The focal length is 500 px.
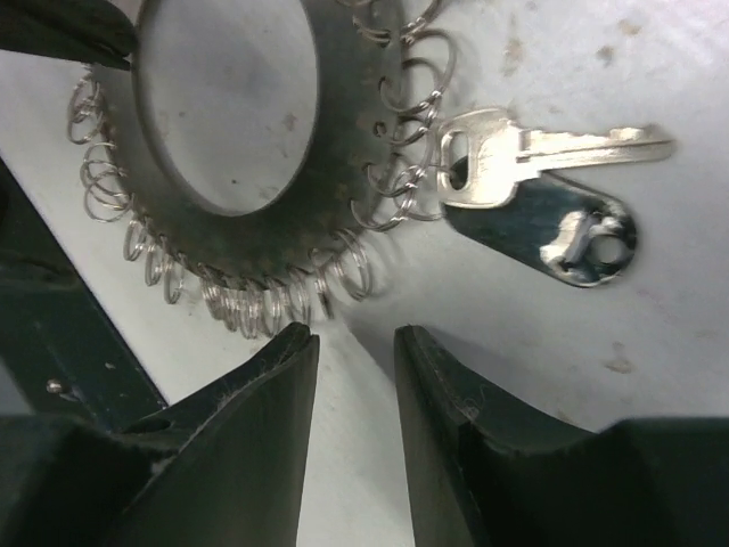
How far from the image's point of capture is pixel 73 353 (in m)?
0.274

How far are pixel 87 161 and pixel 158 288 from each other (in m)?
0.068

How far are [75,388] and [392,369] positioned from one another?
21.5 centimetres

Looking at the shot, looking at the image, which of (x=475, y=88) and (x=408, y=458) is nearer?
(x=475, y=88)

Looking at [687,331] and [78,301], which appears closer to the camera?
[687,331]

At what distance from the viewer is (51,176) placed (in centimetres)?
24.4

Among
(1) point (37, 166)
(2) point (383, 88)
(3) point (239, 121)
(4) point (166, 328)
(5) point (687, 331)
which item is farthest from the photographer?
(1) point (37, 166)

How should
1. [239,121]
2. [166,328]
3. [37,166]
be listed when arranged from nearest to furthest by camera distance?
[239,121], [166,328], [37,166]

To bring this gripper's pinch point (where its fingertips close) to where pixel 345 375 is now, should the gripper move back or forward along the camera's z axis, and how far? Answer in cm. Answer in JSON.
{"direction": "forward", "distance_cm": 2.0}

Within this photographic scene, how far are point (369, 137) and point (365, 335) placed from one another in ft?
0.203

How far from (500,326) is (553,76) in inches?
2.50

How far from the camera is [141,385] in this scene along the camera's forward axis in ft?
0.806

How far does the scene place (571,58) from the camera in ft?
0.359

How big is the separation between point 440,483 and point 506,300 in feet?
0.211

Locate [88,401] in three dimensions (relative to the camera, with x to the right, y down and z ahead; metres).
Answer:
(-0.156, 0.072, 0.278)

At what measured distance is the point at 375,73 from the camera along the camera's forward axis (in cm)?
13.5

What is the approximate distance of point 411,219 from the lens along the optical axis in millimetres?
141

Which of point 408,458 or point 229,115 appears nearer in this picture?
point 408,458

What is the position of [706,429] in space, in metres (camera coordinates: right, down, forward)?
(0.023, 0.011, 0.033)

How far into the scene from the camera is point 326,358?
0.172m

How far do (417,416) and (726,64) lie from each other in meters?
0.096

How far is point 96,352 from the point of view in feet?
0.855

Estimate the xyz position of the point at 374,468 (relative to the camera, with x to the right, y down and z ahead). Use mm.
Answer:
(3, 68, 172)

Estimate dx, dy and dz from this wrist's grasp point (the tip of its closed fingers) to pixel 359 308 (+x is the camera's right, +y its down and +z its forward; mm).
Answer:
(1, -7, 10)

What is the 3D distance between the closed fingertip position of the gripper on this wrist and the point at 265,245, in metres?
0.048

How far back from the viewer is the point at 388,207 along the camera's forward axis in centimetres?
14.4

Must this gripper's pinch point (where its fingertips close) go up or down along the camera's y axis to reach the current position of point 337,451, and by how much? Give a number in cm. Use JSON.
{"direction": "down", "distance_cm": 4.7}
